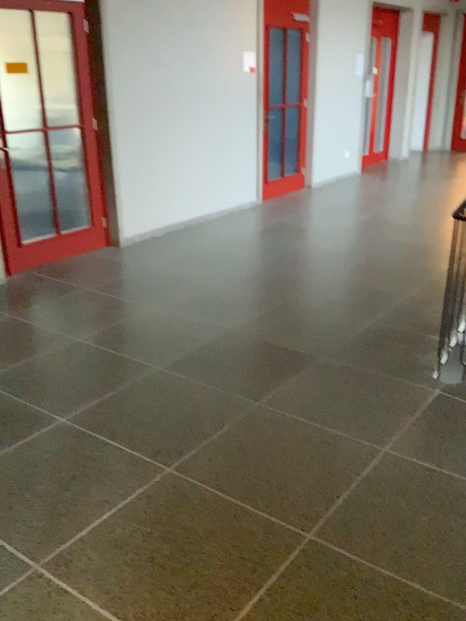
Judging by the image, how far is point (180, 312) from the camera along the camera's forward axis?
4.34 m

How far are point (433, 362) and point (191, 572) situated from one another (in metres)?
2.02

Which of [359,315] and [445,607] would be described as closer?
[445,607]

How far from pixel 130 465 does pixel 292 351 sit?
1388 millimetres

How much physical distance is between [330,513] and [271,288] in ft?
8.35

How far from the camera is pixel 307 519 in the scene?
7.82 ft

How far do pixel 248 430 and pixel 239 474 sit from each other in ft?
1.15

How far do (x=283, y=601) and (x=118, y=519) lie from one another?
0.72 m

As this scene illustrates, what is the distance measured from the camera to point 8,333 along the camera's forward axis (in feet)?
13.2

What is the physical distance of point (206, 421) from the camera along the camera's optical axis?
3.06m

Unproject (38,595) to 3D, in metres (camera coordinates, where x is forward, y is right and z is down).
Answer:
(2.05, -0.63, 0.92)

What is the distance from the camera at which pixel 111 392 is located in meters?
3.31

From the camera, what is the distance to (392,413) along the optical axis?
122 inches

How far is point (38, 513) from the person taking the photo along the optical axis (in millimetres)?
2421

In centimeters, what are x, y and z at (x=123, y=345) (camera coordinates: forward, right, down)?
(386, -67, 21)

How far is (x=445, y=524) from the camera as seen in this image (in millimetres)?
2348

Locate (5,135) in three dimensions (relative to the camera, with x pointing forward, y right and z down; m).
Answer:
(4.81, -1.73, -1.33)

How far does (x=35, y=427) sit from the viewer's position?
300cm

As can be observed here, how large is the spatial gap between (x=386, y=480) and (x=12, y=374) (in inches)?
82.3
